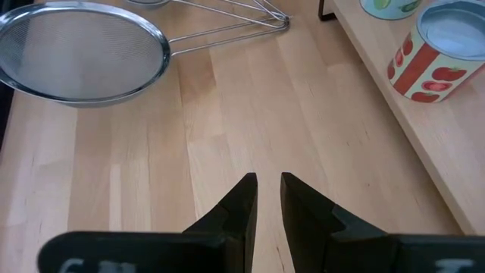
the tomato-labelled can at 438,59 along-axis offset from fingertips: 9.8 centimeters
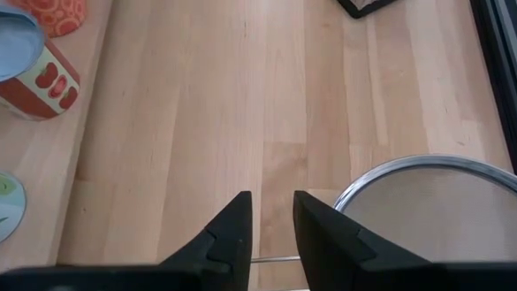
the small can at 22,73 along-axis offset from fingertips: 10.4 centimeters
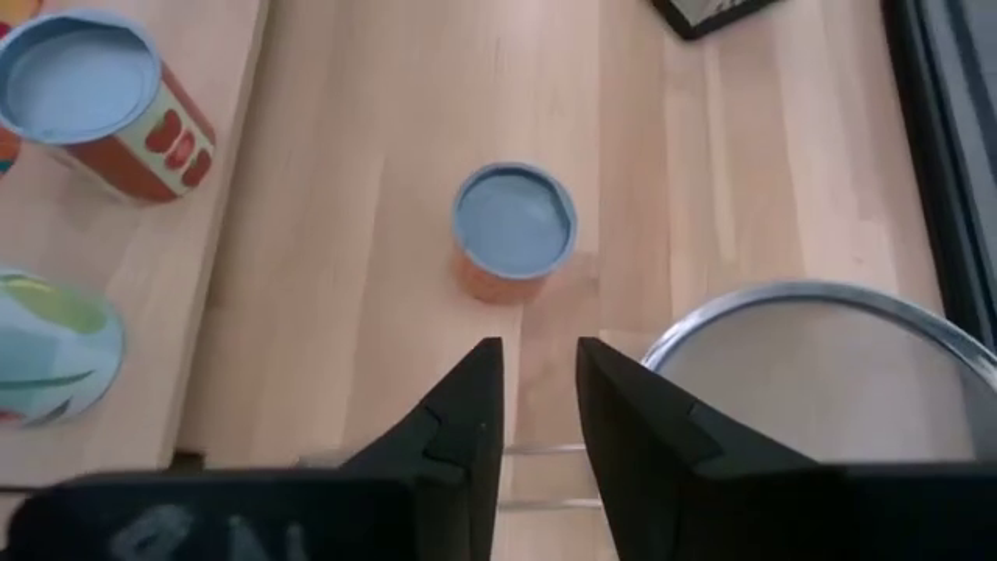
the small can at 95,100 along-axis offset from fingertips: 12.4 centimeters
